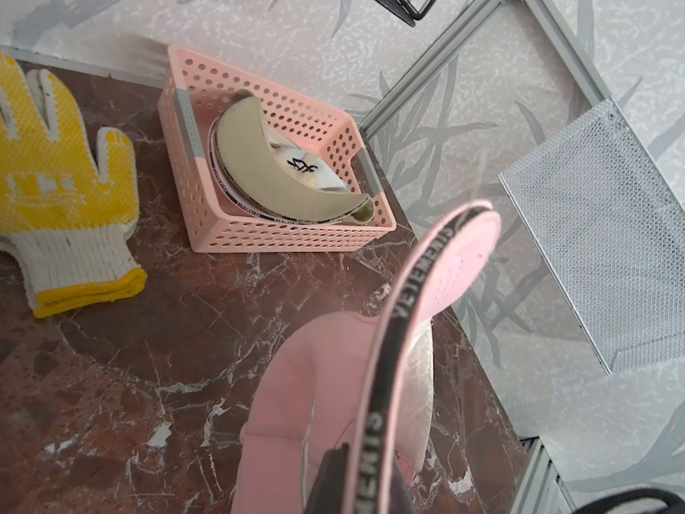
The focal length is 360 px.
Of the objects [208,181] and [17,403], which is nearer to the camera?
[17,403]

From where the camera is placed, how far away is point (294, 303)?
18.13 inches

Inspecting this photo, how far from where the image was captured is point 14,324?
0.279 meters

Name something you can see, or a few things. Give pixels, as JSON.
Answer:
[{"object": "black woven band", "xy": [375, 428]}]

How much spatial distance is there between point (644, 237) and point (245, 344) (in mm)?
620

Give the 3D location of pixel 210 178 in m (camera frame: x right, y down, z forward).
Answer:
(-0.129, -0.072, 0.363)

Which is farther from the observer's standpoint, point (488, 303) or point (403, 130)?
point (403, 130)

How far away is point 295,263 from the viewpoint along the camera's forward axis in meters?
0.493

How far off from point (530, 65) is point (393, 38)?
0.830 feet

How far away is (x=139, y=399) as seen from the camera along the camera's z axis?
30.8cm

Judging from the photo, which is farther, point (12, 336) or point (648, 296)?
point (648, 296)

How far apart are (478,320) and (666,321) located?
1.022 feet

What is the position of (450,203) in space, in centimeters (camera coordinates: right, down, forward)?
(23.5, -10.7, 77.0)

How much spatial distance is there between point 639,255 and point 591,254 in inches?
2.61

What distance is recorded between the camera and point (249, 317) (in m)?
0.409

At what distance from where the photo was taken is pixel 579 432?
0.665m

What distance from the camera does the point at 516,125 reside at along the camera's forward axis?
0.672 m

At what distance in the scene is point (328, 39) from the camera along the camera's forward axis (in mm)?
590
